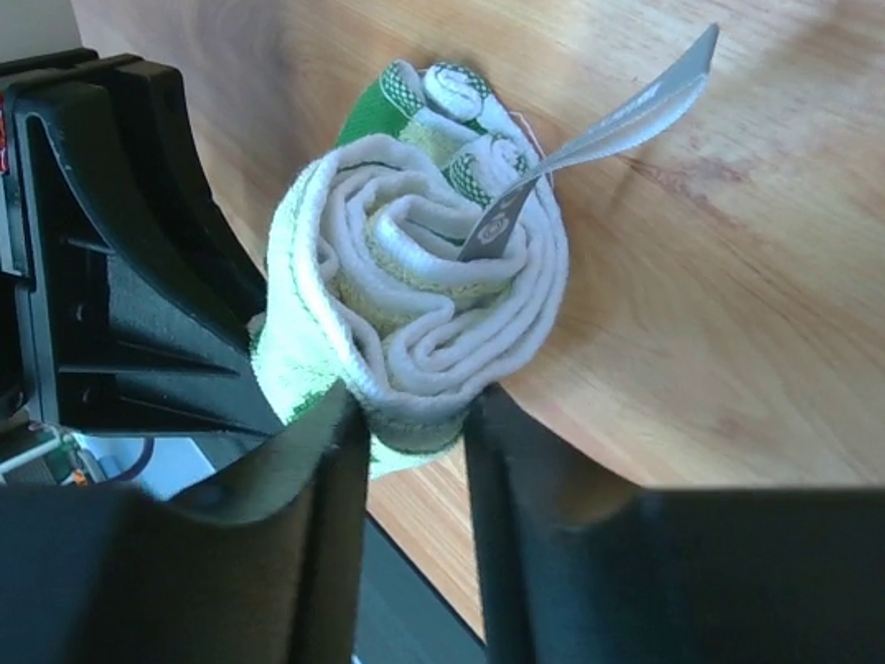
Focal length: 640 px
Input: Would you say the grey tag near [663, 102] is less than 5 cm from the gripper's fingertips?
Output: No.
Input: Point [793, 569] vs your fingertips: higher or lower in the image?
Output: Lower.
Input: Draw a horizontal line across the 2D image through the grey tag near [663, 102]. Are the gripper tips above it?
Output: No.
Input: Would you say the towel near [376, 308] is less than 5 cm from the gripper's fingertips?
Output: Yes.
